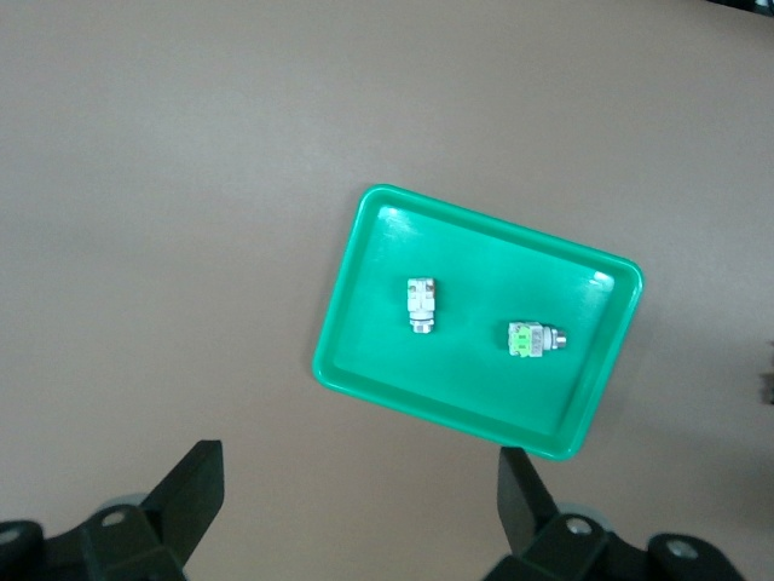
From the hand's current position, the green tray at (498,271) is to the right.
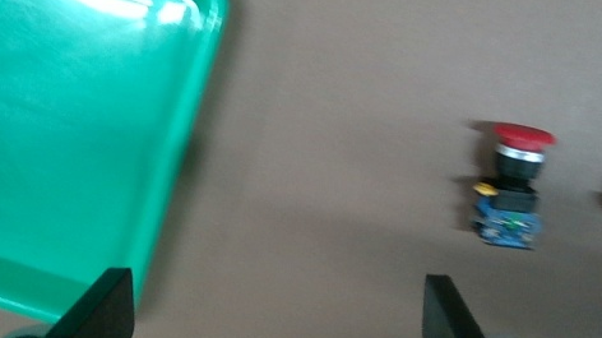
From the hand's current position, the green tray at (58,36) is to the left.
